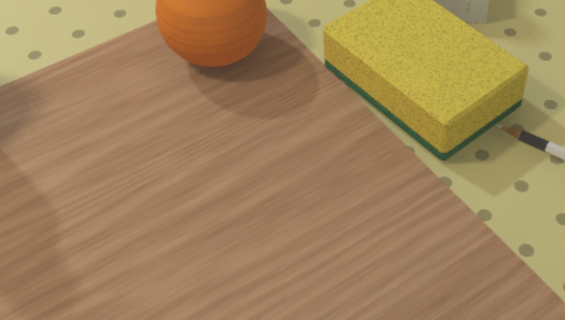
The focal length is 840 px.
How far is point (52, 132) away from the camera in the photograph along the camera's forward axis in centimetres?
51.3

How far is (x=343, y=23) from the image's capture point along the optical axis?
1.670ft

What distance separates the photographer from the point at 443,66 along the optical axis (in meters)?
0.480

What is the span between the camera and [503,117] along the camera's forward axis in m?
0.493

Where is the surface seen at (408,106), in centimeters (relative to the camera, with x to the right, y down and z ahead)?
(7.2, -3.1, 47.3)

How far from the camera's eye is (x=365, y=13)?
0.513 metres

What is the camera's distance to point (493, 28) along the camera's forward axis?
1.805ft

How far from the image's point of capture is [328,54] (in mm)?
520

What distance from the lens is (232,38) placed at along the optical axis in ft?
1.649

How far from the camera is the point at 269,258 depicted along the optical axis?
44.4 cm
